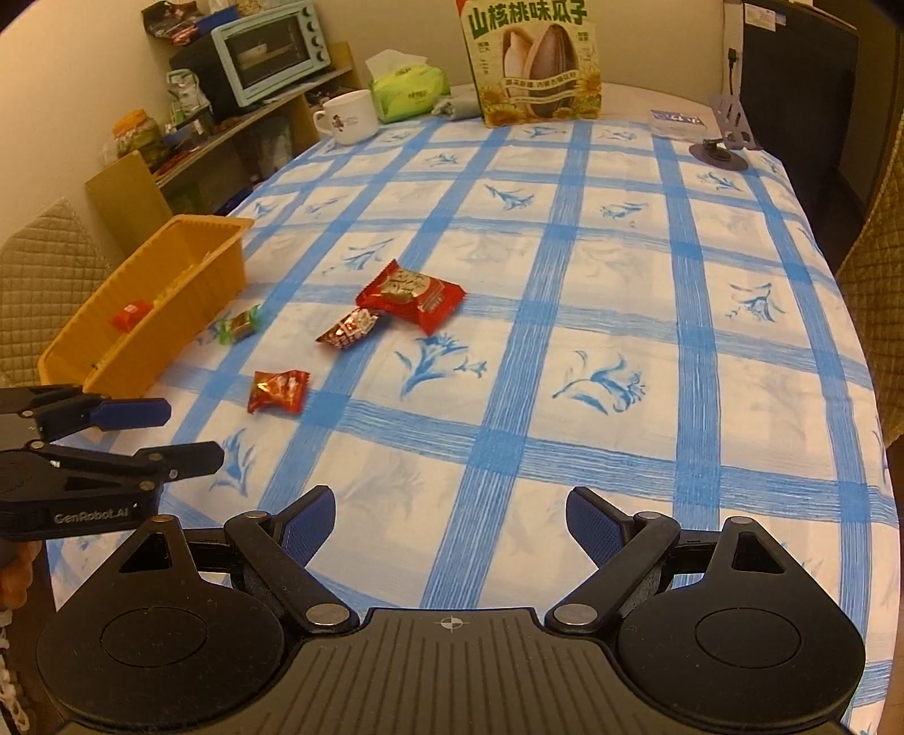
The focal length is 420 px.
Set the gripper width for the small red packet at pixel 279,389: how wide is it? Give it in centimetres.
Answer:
2.6 cm
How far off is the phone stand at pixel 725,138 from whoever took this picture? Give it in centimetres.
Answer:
37.3 cm
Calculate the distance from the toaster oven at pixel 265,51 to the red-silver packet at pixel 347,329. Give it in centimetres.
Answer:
130.7 cm
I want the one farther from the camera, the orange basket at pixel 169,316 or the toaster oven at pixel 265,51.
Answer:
the toaster oven
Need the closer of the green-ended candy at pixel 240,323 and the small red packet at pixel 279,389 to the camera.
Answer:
the small red packet
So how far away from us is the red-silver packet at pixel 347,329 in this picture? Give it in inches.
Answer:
11.9 in
